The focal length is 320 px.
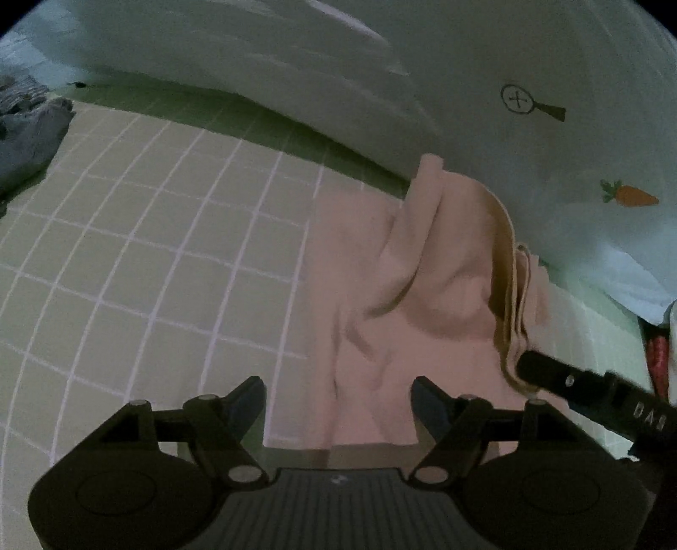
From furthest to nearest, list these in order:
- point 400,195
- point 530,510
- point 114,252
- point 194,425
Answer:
point 400,195 > point 114,252 > point 194,425 > point 530,510

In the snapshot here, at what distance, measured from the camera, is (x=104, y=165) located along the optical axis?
17.7 centimetres

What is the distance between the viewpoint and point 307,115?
0.729ft

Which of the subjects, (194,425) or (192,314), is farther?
(192,314)

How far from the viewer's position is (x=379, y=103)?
19.7 cm

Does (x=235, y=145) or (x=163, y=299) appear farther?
(x=235, y=145)

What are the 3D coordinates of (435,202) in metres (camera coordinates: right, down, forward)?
(0.053, -0.057, 0.158)

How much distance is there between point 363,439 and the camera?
0.514ft

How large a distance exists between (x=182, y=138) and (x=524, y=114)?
0.267 metres

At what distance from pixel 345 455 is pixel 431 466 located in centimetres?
10.1

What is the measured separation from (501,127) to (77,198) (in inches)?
12.40

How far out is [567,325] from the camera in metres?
0.290

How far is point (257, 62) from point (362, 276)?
181 millimetres

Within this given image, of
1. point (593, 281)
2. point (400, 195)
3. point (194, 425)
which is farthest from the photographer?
point (593, 281)

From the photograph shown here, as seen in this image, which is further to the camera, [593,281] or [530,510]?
[593,281]

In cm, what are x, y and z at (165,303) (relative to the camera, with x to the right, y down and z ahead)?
(-9.5, -0.3, 15.8)

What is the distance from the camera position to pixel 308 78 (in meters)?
0.186

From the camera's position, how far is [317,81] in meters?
0.187

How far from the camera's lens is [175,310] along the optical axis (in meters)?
0.158

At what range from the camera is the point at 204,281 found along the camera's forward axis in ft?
0.562

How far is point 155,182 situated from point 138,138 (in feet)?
0.215

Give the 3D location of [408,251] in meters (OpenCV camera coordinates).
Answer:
(0.039, -0.031, 0.164)

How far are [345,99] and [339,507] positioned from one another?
246 millimetres
